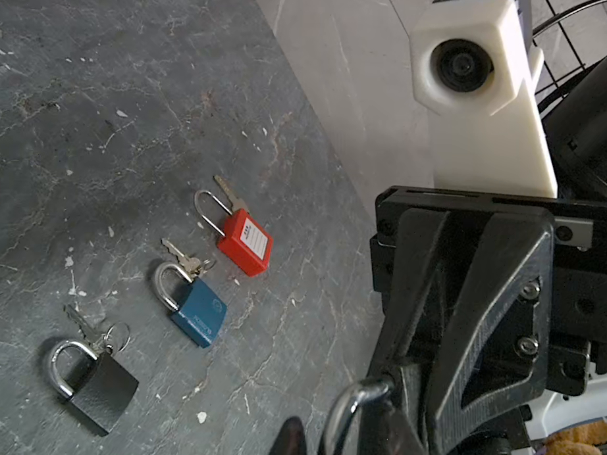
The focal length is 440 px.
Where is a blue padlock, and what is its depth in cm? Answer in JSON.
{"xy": [199, 315], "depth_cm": 32.2}
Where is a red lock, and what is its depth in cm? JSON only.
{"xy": [243, 238], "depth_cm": 39.1}
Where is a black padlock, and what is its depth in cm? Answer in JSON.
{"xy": [103, 394], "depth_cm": 24.2}
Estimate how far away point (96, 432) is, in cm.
24.3
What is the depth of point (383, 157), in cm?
76.2
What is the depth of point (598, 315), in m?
0.17
